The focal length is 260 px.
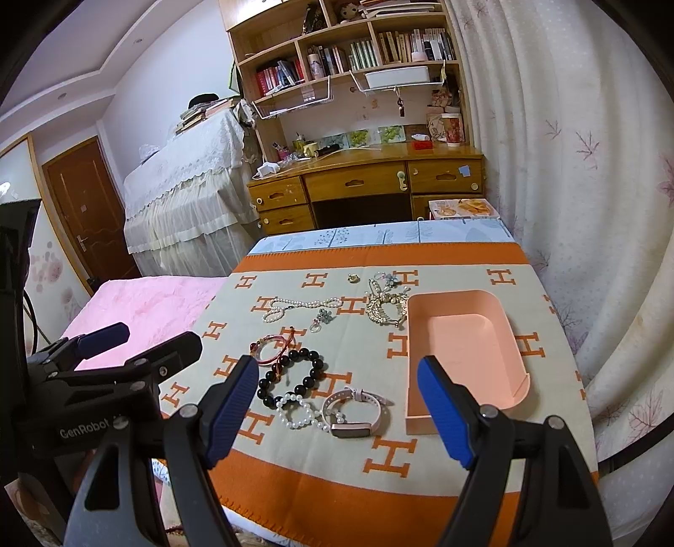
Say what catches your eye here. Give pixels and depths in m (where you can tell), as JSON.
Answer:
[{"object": "black bead bracelet", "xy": [291, 374]}, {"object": "empty pink box", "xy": [464, 354], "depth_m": 0.292}, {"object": "white pearl bracelet", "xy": [297, 410]}, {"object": "pink watch", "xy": [354, 414], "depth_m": 0.271}]

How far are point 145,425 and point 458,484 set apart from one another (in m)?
0.259

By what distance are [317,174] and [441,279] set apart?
3.063 feet

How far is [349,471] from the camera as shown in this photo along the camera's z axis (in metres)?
0.218

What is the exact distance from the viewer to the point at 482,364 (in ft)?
0.896

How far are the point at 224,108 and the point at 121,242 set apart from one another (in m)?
2.312

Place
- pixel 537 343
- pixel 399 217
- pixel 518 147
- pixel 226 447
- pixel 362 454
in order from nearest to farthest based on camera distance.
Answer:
pixel 226 447 → pixel 362 454 → pixel 537 343 → pixel 518 147 → pixel 399 217

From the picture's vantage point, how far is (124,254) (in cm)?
233.3

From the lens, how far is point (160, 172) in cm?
143.8

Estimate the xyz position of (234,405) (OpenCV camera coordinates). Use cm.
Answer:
(-3.9, 4.4, 8.5)

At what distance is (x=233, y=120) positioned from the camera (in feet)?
3.808

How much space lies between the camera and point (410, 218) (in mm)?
1199

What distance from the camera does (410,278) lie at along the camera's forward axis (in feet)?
1.428

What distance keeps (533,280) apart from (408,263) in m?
0.240

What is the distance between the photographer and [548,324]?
27.9 centimetres

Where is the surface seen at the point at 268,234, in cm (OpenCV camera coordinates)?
(-40.0, -32.2, 144.5)

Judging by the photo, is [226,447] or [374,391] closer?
[226,447]

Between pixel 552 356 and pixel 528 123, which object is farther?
pixel 528 123
